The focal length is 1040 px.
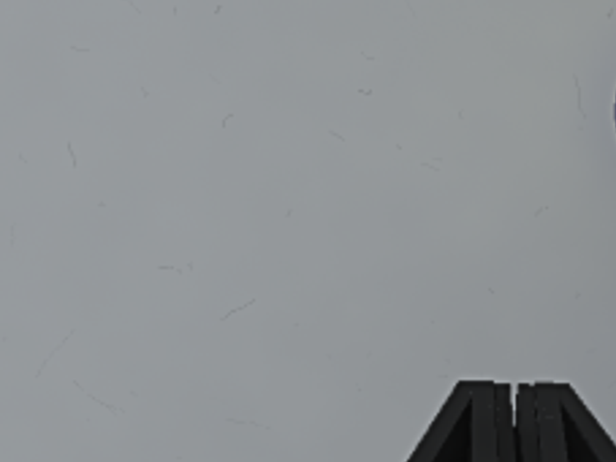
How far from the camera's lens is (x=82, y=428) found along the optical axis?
373 millimetres

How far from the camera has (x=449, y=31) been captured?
0.280 metres

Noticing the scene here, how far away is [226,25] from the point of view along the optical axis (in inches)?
11.31

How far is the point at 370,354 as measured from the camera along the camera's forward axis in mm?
343

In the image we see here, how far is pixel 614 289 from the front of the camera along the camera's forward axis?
1.047 feet

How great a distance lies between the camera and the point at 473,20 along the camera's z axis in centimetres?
27.8
